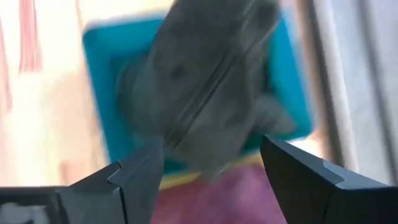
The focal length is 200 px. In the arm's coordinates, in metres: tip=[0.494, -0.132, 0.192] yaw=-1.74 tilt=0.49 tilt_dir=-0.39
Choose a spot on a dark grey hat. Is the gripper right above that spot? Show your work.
Dark grey hat: at (205, 74)
Where the gripper would land: (197, 141)
Error right in the image ≈ 0.005 m
Error up in the image ≈ 0.062 m
Image right, in the arm's axes = (cos(yaw), sin(yaw)) = (cos(-1.74), sin(-1.74)) = (-0.168, -0.986)
Image up, in the arm's axes = (-sin(yaw), cos(yaw)) = (0.986, -0.168)
Move = error right × image right + error up × image up = 0.005 × (-0.168, -0.986) + 0.062 × (0.986, -0.168) = (0.060, -0.015) m
New position = tip + move = (0.494, -0.132) + (0.060, -0.015) = (0.554, -0.147) m
Length of the move = √(0.060² + (-0.015)²) = 0.062 m
Lined up (within 0.02 m)? 0.062 ≥ 0.02, so no
